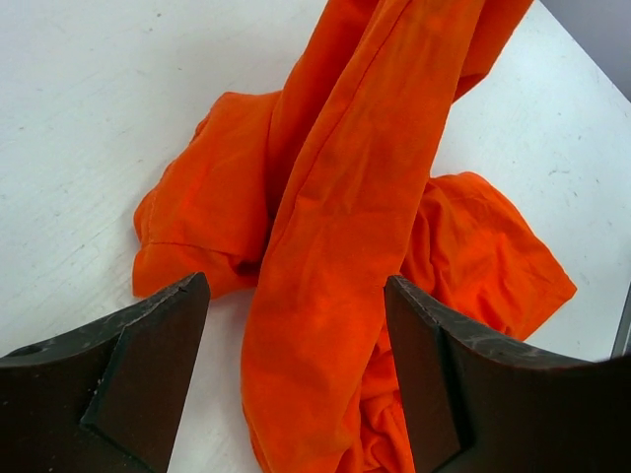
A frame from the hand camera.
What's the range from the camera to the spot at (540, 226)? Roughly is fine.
38 centimeters
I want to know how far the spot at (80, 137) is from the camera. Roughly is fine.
23 centimeters
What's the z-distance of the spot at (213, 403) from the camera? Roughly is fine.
22 centimeters
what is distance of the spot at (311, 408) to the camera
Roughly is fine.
19 centimeters
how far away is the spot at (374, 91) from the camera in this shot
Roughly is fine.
15 centimeters
